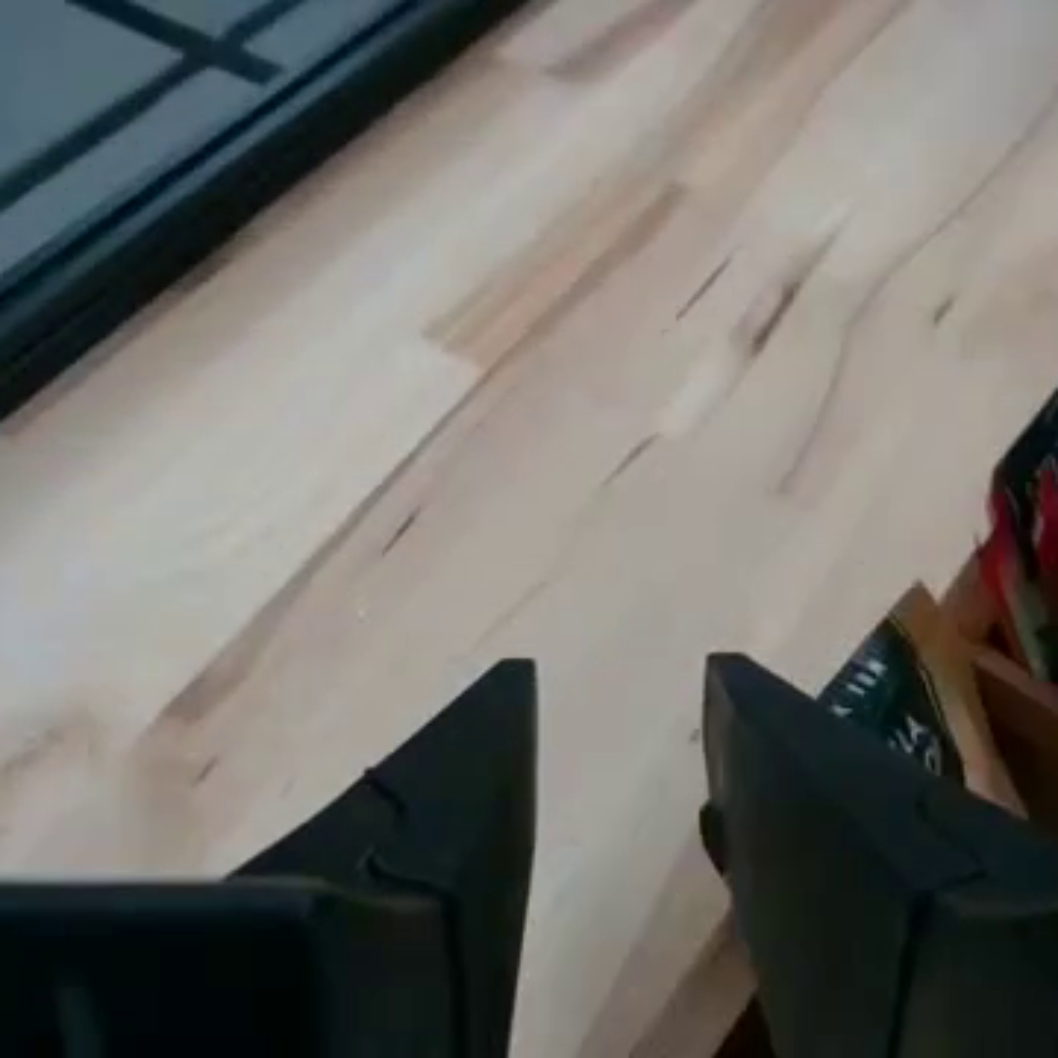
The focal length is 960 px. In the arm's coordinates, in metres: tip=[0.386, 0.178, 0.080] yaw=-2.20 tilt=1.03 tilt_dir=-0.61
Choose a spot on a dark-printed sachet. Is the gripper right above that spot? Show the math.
Dark-printed sachet: at (883, 697)
Where the gripper would land: (612, 918)
Offset right in the picture ~ 0.031 m
Offset up in the picture ~ 0.004 m
Picture right, in the arm's axes = (cos(yaw), sin(yaw)) = (cos(-2.20), sin(-2.20)) = (-0.589, -0.808)
Picture up, in the arm's axes = (-sin(yaw), cos(yaw)) = (0.808, -0.589)
Move = offset right * picture right + offset up * picture up = 0.031 * (-0.589, -0.808) + 0.004 * (0.808, -0.589) = (-0.015, -0.027) m
Goal = tip + move = (0.386, 0.178) + (-0.015, -0.027) = (0.371, 0.151) m
Distance to move = sqrt((-0.015)**2 + (-0.027)**2) = 0.031 m
Lined up (within 0.02 m)? 0.031 >= 0.02, so no
